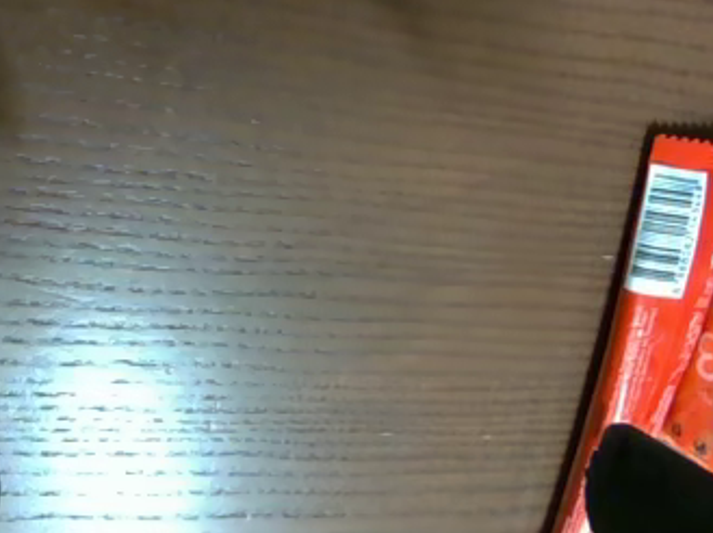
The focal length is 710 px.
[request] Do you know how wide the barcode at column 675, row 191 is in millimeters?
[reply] 15
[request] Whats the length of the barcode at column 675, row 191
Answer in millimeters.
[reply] 33
